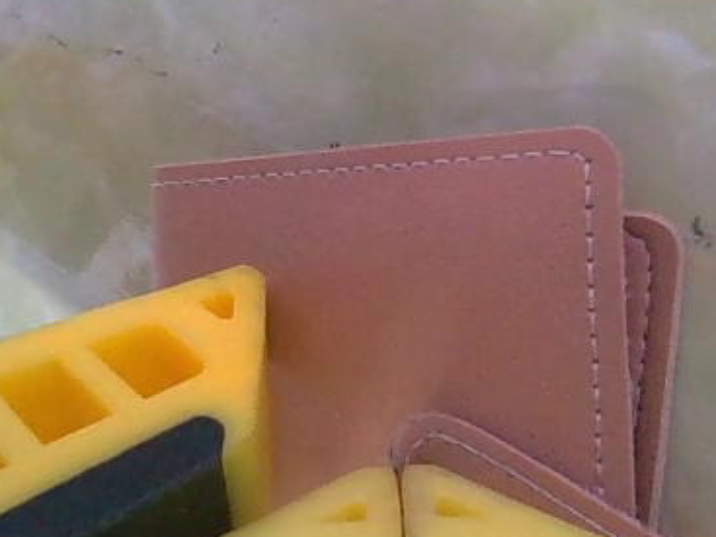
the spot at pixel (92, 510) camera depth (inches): 2.6
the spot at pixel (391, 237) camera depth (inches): 4.0
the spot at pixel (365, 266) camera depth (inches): 4.1
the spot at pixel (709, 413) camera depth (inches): 3.6
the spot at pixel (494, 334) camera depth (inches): 3.7
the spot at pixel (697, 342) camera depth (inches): 3.6
